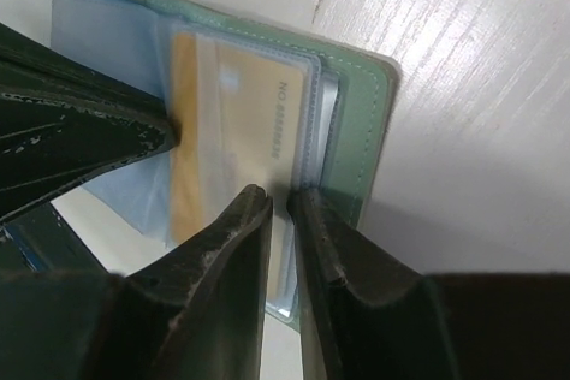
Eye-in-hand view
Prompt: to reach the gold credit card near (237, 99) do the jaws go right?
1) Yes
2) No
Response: 2

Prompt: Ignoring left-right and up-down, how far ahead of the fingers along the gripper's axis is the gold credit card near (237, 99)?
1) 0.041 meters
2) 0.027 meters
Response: 2

